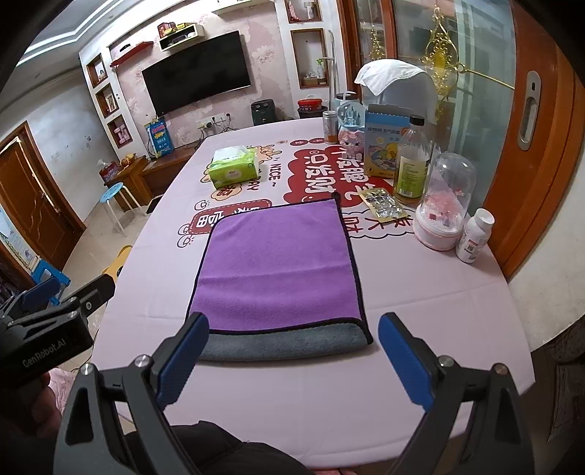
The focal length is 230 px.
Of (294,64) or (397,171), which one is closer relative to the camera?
(397,171)

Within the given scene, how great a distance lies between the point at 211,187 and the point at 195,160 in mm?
304

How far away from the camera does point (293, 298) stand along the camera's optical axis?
13.77 inches

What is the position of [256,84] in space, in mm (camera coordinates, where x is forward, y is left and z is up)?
(1736, 373, 1647)

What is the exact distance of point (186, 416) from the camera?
0.791ft

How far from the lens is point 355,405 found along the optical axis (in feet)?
0.774

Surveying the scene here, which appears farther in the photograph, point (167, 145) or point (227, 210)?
point (167, 145)

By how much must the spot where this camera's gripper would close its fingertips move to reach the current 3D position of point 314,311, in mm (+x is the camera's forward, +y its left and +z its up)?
(200, -30, -55)

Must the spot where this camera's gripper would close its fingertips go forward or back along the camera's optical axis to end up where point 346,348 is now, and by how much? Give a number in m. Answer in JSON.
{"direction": "forward", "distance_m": 0.147}

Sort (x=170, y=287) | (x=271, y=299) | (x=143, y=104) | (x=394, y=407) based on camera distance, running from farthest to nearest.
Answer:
(x=143, y=104), (x=170, y=287), (x=271, y=299), (x=394, y=407)

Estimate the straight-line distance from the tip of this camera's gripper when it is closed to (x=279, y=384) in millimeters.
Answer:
205

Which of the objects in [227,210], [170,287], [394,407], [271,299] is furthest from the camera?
[227,210]

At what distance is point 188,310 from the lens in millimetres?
362

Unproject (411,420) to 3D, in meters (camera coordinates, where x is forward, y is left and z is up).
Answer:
(0.204, -0.157, -0.225)

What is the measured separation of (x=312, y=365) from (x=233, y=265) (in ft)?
0.761

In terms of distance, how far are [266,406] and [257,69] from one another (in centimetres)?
241.5

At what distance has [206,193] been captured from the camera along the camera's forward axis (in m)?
0.612

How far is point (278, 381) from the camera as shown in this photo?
0.896ft

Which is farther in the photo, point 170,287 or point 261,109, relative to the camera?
point 261,109

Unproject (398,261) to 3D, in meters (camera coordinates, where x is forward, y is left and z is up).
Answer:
(0.372, -0.188, -0.018)

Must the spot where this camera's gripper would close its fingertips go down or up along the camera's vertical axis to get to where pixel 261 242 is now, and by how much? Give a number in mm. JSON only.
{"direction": "up", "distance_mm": 54}

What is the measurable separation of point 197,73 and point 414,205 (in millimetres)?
2305

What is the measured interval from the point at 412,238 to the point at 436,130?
0.439 metres

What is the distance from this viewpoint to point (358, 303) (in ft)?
1.084

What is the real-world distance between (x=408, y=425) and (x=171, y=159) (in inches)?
102.74

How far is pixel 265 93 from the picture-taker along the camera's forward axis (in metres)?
1.812

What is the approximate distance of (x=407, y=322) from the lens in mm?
298
